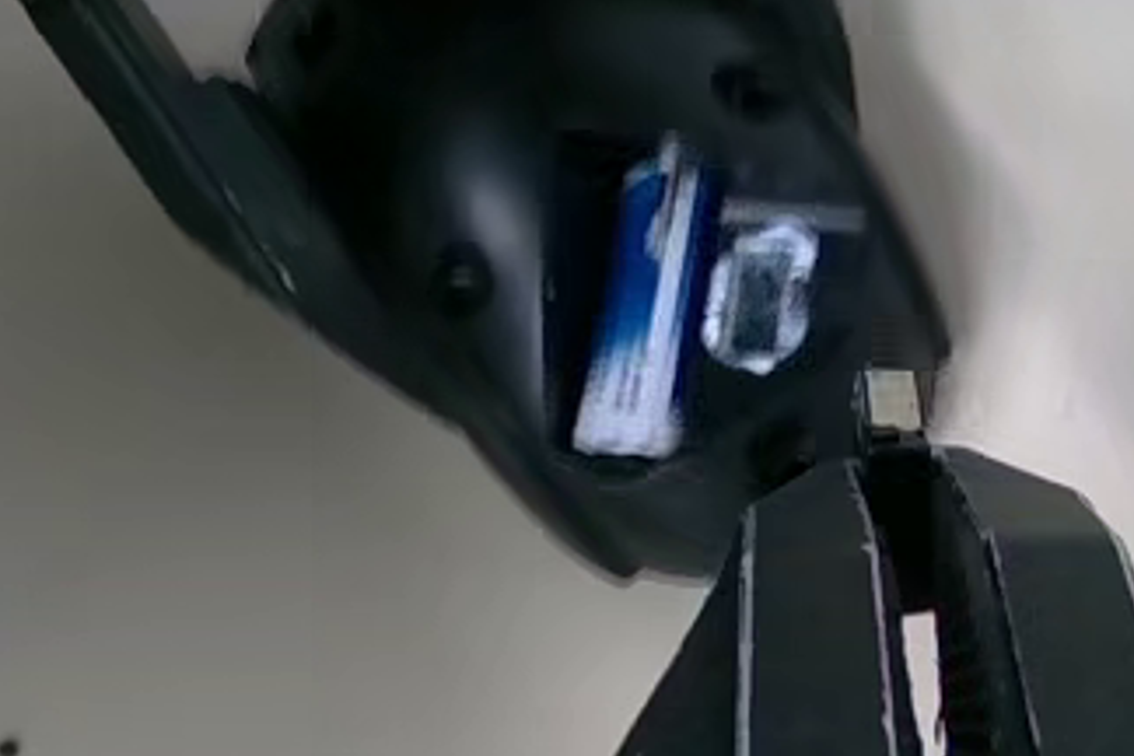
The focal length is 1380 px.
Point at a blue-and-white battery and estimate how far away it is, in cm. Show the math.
Location: (631, 400)
Endpoints: (623, 454), (684, 148)
Apparent size = √((684 - 623)² + (454 - 148)²) = 312 px
Actual size ≈ 3.7 cm
Depth = focal length · actual size / apparent size = 1380 · 3.7 / 312 = 16.4 cm
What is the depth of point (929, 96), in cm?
19.4
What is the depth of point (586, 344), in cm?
16.7
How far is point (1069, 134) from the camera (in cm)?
19.0
